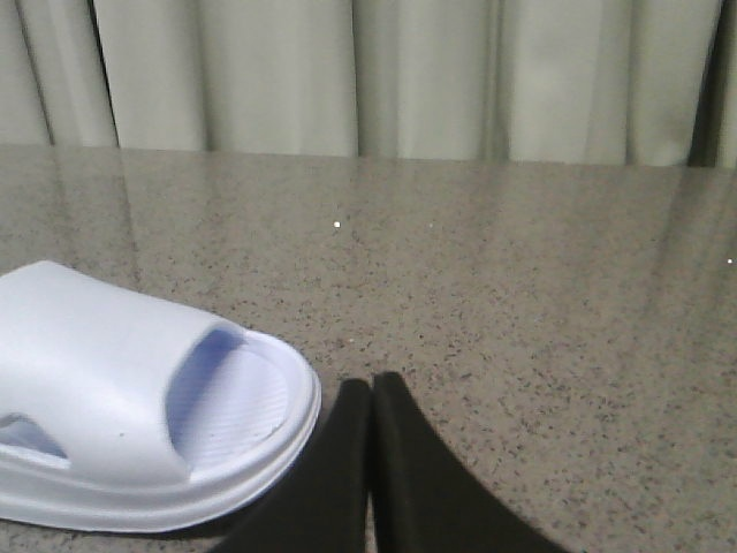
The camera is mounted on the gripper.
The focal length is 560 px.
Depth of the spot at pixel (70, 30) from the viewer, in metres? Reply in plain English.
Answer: In this image, the depth of the spot at pixel (70, 30) is roughly 0.587 metres.
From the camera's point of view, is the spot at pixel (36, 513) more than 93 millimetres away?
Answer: Yes.
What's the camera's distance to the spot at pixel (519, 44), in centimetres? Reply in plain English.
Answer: The z-distance from the camera to the spot at pixel (519, 44) is 57.5 centimetres.
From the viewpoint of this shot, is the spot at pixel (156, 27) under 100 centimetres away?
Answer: Yes.
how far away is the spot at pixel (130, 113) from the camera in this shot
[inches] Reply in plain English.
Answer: The estimated depth of the spot at pixel (130, 113) from the camera is 24.4 inches.
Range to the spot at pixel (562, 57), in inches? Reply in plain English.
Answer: The camera is separated from the spot at pixel (562, 57) by 22.7 inches.
